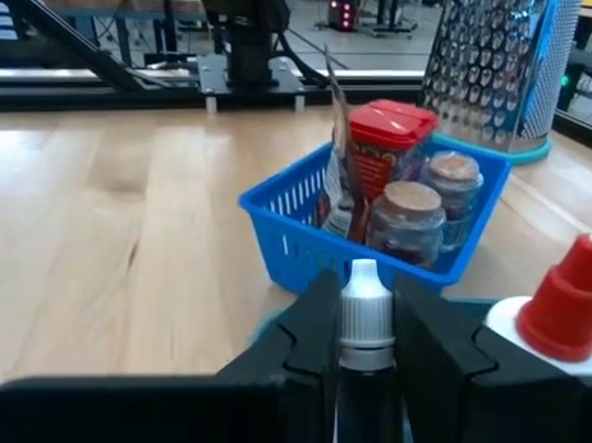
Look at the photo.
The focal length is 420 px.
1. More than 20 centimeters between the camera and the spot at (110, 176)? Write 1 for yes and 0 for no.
1
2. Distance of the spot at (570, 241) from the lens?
Around 29.0 centimeters
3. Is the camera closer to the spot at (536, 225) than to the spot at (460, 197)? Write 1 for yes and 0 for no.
0
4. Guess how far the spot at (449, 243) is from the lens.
Around 25.7 centimeters
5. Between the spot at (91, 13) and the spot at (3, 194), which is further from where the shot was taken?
The spot at (91, 13)
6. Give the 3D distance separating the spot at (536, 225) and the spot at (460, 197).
Around 11.2 centimeters
